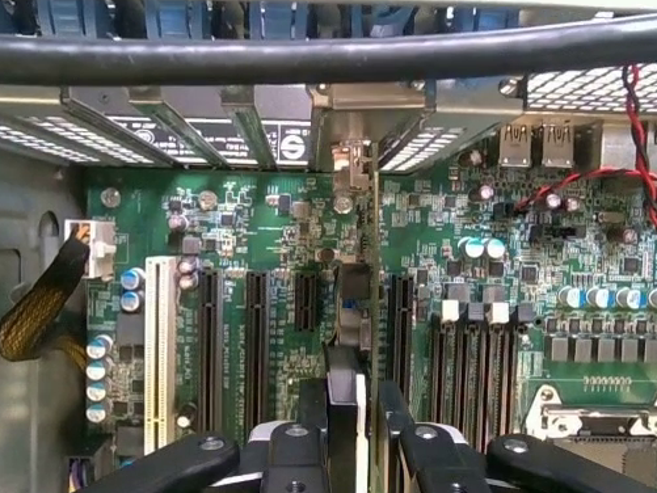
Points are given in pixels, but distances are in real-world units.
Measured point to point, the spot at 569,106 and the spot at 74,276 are 181mm apart.
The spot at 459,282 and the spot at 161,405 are 137mm apart.
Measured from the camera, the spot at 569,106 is 189mm away.
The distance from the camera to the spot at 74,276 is 164mm.
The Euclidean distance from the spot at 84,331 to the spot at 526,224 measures 199mm.
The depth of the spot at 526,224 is 229mm.
